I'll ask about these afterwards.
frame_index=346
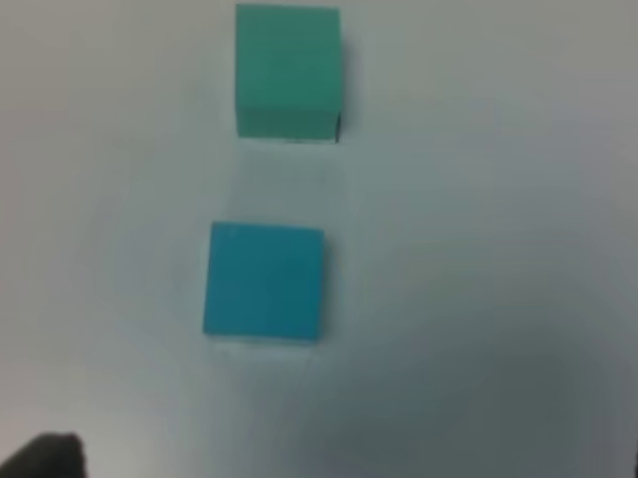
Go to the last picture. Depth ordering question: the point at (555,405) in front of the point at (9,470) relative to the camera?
Nope.
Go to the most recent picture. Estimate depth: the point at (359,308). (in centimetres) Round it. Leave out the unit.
32
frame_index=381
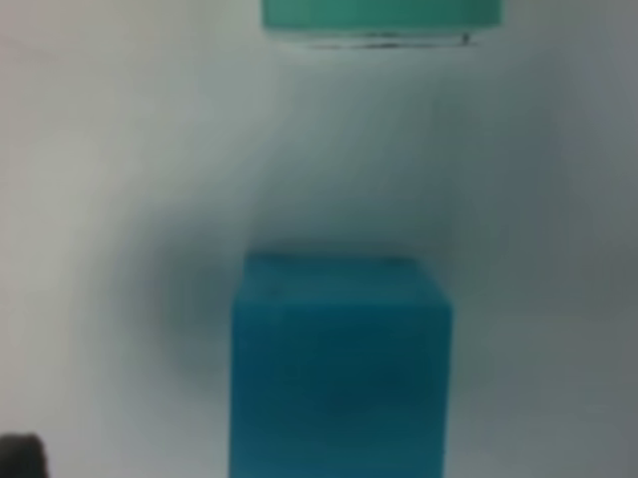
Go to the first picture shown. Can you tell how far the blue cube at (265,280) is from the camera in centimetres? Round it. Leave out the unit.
28
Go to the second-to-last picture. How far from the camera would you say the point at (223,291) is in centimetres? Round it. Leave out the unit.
28
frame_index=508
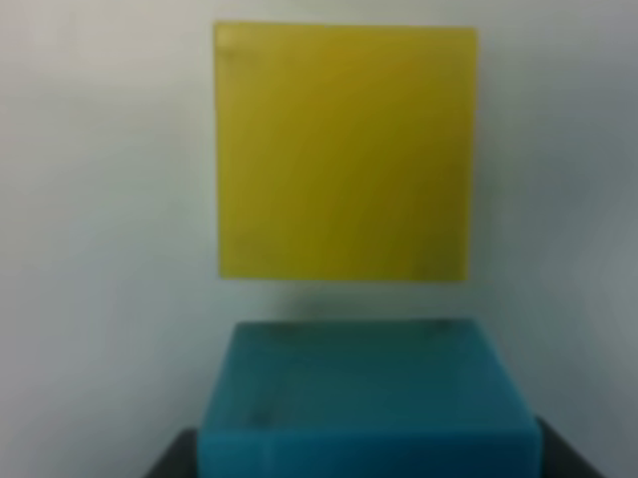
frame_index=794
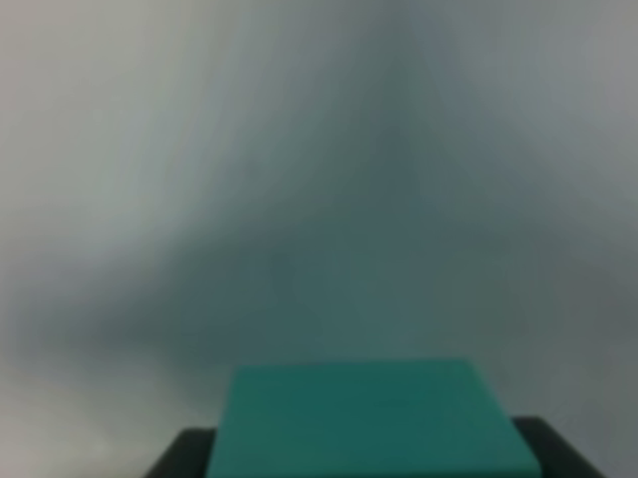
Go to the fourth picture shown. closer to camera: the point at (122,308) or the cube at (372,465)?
cube at (372,465)
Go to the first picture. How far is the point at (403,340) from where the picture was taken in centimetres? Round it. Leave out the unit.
32
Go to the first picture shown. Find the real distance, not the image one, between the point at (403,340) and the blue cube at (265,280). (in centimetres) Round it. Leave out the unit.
7
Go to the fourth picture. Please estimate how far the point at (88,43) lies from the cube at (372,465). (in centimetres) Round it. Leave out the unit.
10
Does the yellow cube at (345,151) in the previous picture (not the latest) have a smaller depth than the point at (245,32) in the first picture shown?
Yep.
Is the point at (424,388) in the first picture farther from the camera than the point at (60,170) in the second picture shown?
Yep.
